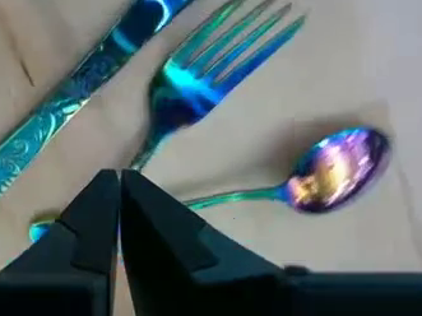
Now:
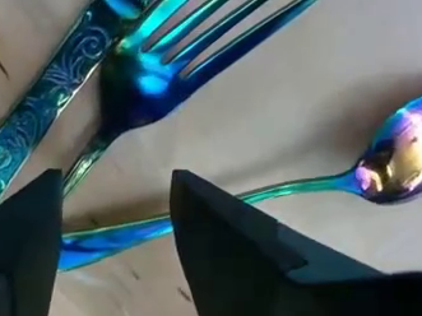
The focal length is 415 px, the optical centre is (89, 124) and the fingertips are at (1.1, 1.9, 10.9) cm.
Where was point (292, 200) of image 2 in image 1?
[238, 205]
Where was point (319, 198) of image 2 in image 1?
[258, 205]
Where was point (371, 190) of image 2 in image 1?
[298, 202]
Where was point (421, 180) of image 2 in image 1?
[336, 197]
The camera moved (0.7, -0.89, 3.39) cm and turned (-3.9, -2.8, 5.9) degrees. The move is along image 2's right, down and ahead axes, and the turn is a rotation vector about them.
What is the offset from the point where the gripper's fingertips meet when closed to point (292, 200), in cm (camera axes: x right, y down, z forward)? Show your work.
Same point in image 1: (238, 205)
Lens distortion: small
Corrected for the turn = (238, 205) rotated by (3.9, 2.8, -5.9) degrees = (266, 160)
Parallax in y = 160 − 200 = -40 px
Pixels from centre = 160 − 124 = 36 px
Depth = (focal length × move down − pixels from centre × move ahead) ÷ parallax = (415 × (-0.89) − 36 × 3.39) ÷ (-40) = (-369.35 − 122.04) ÷ (-40) = -491.39 ÷ (-40) = 12.3 cm
Right of the camera = (x − centre x) × depth ÷ focal length = (292 − 89) × 12.3 ÷ 415 = 6.0 cm
Down from the camera = (y − centre y) × depth ÷ focal length = (200 − 124) × 12.3 ÷ 415 = 2.3 cm
Offset = (right, down, depth) − fingertips = (6.0, 2.3, 12.3) − (1.1, 1.9, 10.9) = (4.9, 0.4, 1.4) cm
If I closed now, would that point be between the fingertips? no
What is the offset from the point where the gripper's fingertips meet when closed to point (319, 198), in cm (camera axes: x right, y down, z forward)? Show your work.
Same point in image 1: (258, 205)
Lens distortion: small
Corrected for the turn = (258, 205) rotated by (3.9, 2.8, -5.9) degrees = (286, 159)
Parallax in y = 159 − 198 = -39 px
Pixels from centre = 159 − 124 = 35 px
Depth = (focal length × move down − pixels from centre × move ahead) ÷ parallax = (415 × (-0.89) − 35 × 3.39) ÷ (-39) = (-369.35 − 118.65) ÷ (-39) = -488 ÷ (-39) = 12.5 cm
Right of the camera = (x − centre x) × depth ÷ focal length = (319 − 89) × 12.5 ÷ 415 = 6.9 cm
Down from the camera = (y − centre y) × depth ÷ focal length = (198 − 124) × 12.5 ÷ 415 = 2.2 cm
Offset = (right, down, depth) − fingertips = (6.9, 2.2, 12.5) − (1.1, 1.9, 10.9) = (5.8, 0.3, 1.6) cm
If I closed now, would that point be between the fingertips? no
